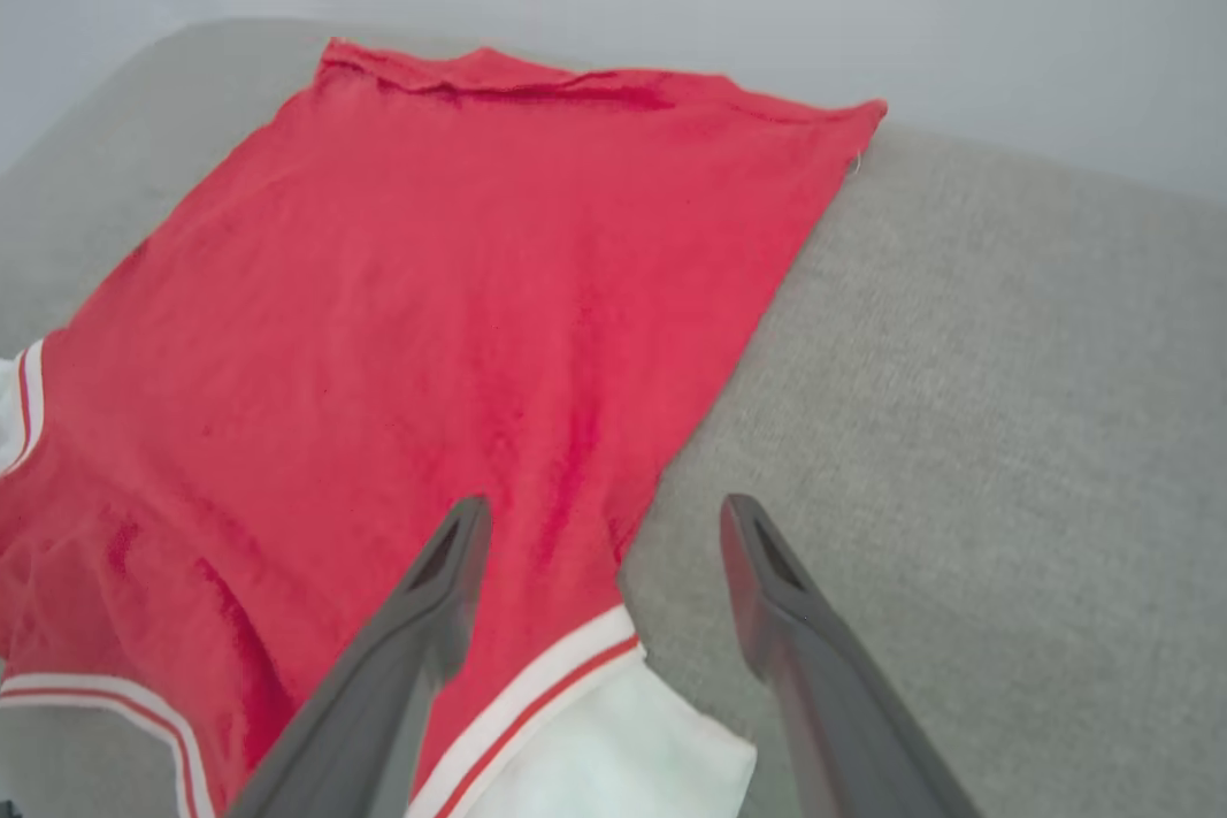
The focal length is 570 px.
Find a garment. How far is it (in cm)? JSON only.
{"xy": [426, 318], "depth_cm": 26.6}
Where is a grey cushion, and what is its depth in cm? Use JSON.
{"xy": [1019, 421], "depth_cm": 20.5}
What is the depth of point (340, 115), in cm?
35.7
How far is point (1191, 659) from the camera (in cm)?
16.6
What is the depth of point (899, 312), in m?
0.23
